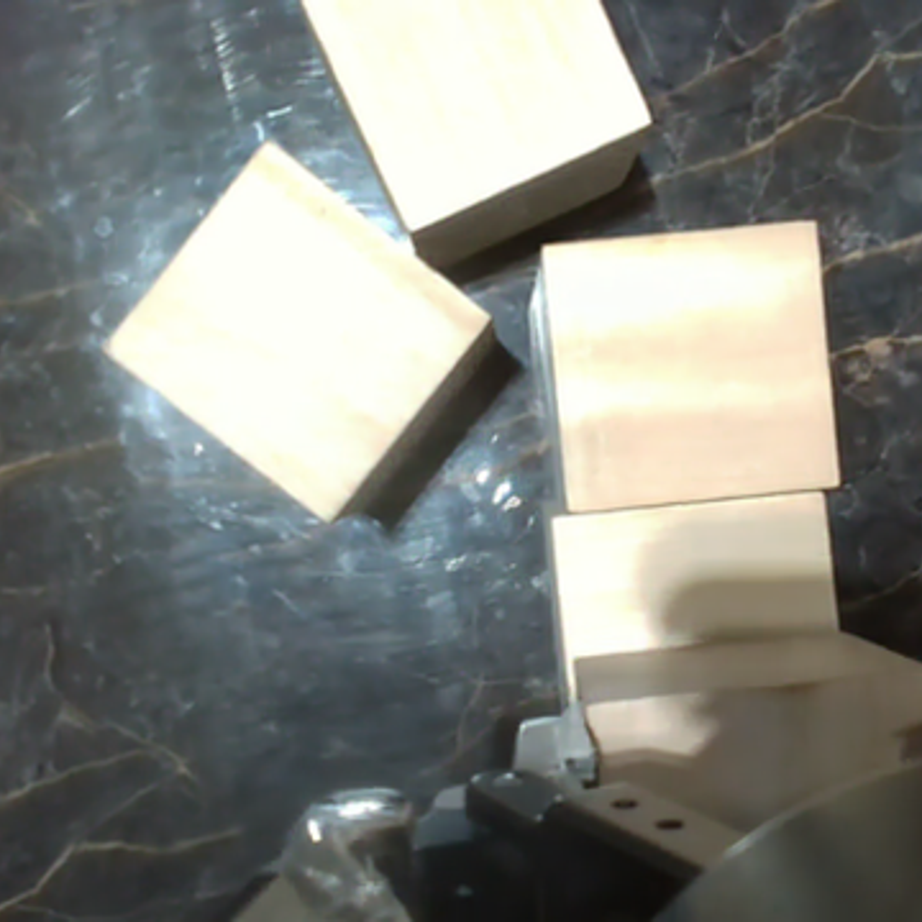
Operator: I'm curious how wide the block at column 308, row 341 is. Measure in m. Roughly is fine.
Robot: 0.06 m
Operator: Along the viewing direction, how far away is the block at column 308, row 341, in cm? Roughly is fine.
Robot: 25 cm
